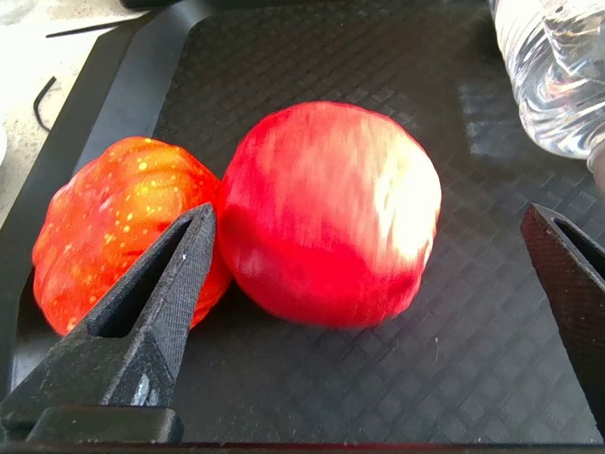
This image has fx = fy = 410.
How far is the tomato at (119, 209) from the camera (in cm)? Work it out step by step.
Real span ~ 7.6 cm
Edge pixels: (33, 287), (185, 151)
Span in the image = sqrt((185 - 33)**2 + (287 - 151)**2) = 204 px
Depth = focal length * real span / span in the image = 410 * 7.6 / 204 = 15.3 cm
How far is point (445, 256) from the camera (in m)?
0.194
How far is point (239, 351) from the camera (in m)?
0.185
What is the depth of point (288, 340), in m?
0.185
